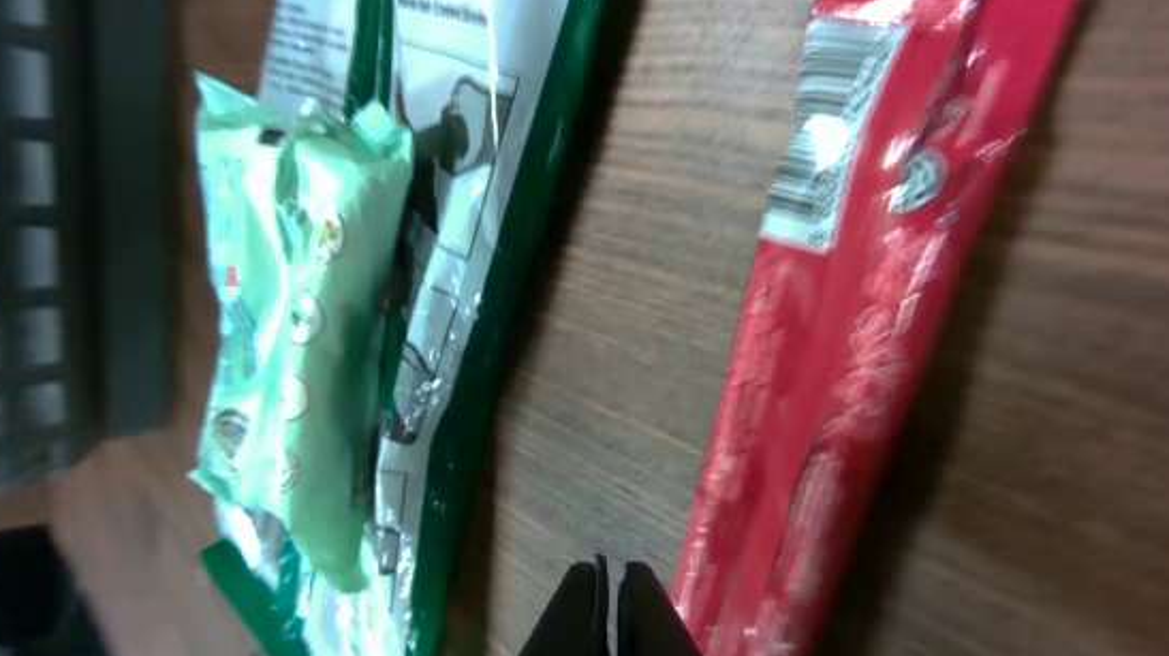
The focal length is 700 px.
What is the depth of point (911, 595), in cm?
10.5
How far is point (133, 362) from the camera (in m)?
0.34
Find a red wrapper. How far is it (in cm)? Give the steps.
Position in the image: (932, 39)
Opposite edges: (750, 282), (928, 355)
Size in the image = √((928 − 750)² + (355 − 282)²) = 192 px
Actual size ≈ 2.7 cm
Distance from the camera = focal length × actual size / size in the image = 700 × 2.7 / 192 = 9.8 cm
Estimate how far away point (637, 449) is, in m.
0.14
